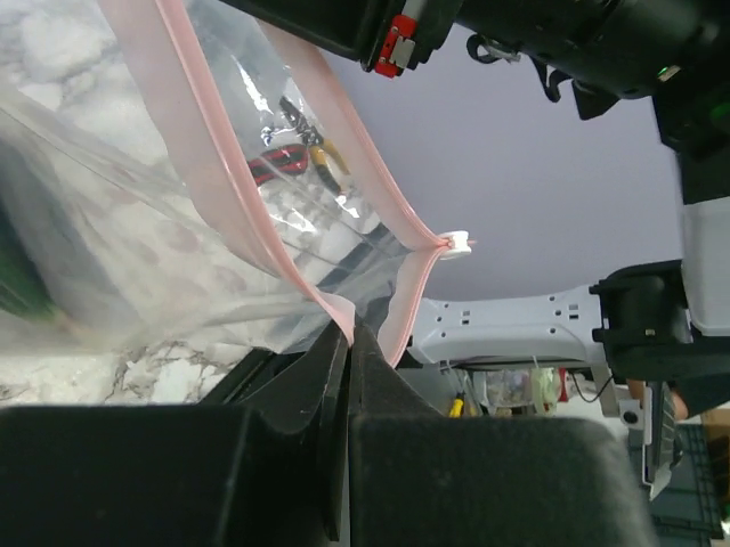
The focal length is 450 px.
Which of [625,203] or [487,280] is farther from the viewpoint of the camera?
[487,280]

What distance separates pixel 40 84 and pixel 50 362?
221 millimetres

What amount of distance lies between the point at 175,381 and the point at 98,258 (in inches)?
5.13

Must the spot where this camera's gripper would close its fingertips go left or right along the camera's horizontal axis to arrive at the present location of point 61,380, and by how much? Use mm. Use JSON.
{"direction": "left", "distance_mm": 229}

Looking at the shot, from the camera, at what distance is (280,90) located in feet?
1.902

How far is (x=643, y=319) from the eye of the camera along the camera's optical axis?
38.7 centimetres

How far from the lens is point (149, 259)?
40.2 cm

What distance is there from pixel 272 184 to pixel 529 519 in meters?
0.565

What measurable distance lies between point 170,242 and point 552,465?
434 millimetres

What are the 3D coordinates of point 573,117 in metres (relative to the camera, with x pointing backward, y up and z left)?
(-0.612, 0.223, -0.283)

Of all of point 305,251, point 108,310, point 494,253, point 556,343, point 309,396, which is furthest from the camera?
point 494,253

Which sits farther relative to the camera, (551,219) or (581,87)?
(551,219)

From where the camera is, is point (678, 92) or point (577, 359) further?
point (577, 359)

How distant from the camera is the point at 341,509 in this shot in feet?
0.208

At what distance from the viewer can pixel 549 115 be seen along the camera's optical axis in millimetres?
624

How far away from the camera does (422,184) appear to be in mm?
757

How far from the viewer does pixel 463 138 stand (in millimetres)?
689

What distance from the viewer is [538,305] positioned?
1.469 ft

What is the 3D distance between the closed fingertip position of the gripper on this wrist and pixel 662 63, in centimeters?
16.1

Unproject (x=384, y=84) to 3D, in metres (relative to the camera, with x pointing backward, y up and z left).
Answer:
(-0.695, 0.303, -0.026)

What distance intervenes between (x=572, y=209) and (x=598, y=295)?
0.291 metres

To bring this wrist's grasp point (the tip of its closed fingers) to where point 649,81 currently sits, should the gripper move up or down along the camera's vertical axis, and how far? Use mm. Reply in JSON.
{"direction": "up", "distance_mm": 100}

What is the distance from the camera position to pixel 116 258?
38.3cm

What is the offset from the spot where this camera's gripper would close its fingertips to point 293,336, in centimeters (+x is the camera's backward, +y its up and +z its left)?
(-36.6, -4.8, 7.9)

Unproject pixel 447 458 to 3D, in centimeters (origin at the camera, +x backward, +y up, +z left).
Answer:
(-3.2, -1.3, -0.6)

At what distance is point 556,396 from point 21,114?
992 mm

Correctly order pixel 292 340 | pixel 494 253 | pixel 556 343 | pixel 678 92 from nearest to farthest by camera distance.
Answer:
pixel 678 92 → pixel 556 343 → pixel 292 340 → pixel 494 253
